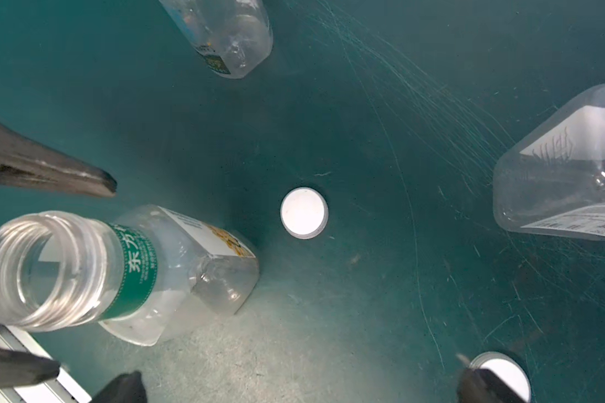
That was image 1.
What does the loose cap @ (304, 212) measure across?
41 mm
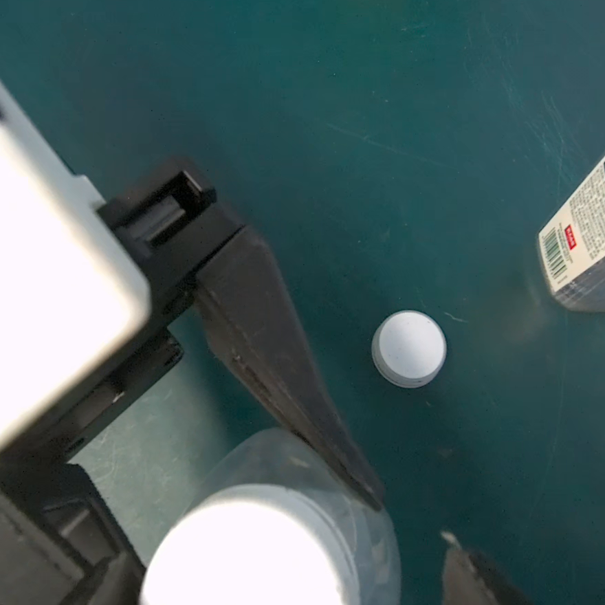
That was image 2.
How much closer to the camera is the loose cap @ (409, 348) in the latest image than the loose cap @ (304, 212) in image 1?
53 mm
